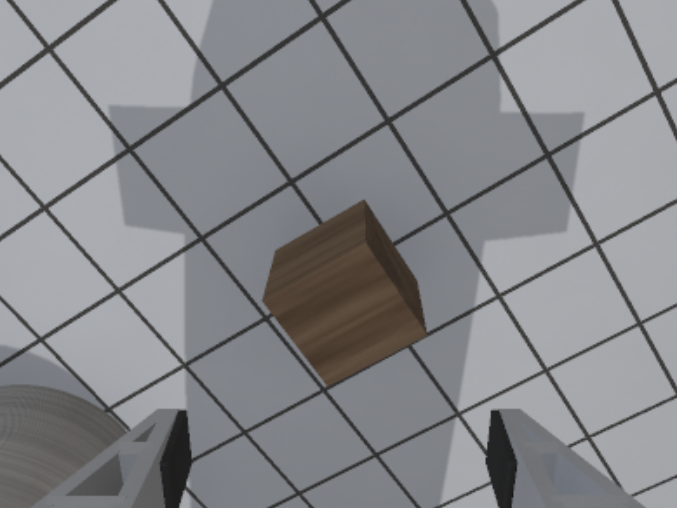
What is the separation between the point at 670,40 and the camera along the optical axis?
19.0cm

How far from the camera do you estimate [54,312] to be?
234mm

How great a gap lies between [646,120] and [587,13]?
0.039 metres

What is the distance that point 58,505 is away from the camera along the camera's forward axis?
0.112m

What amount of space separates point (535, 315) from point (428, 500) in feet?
0.300

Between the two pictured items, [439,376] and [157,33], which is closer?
[157,33]

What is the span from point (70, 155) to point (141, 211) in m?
0.028

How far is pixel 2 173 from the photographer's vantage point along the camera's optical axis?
0.697 feet

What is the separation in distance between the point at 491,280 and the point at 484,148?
0.047 m

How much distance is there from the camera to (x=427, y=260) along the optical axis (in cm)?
22.2

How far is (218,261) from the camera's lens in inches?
8.82

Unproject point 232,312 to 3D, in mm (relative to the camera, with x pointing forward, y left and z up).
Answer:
(232, 37, -20)

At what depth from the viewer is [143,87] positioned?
7.86 inches

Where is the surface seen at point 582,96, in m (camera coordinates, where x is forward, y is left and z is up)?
(0.198, -0.074, 0.048)

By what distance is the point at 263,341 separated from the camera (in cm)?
23.7

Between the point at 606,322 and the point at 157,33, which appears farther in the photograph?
the point at 606,322
